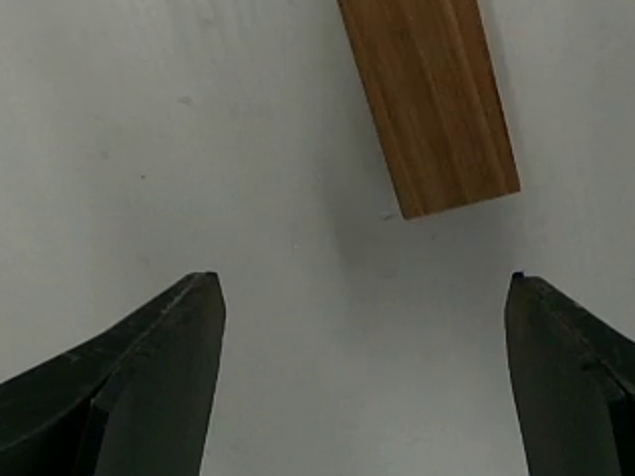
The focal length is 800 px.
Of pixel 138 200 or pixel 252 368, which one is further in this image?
pixel 252 368

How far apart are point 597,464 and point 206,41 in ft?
0.46

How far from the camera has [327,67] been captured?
0.635 feet

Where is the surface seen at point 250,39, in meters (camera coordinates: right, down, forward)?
(-0.016, -0.048, 0.192)

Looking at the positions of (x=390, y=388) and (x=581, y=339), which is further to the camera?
(x=390, y=388)

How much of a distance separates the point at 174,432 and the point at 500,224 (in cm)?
11.8

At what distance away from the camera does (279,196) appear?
21.1 cm

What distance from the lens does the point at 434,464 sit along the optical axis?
9.88 inches

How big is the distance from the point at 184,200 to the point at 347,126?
49 millimetres

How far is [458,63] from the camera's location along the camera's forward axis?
0.576 ft

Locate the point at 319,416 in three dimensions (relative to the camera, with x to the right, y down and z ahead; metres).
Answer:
(0.001, 0.054, 0.245)

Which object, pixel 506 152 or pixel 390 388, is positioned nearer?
pixel 506 152

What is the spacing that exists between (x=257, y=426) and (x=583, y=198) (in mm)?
119

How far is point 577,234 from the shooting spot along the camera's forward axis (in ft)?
0.69

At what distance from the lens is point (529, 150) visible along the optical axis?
20.0 centimetres

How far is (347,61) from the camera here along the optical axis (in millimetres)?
192

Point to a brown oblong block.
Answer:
[428,83]

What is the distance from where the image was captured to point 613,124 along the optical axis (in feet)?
0.64
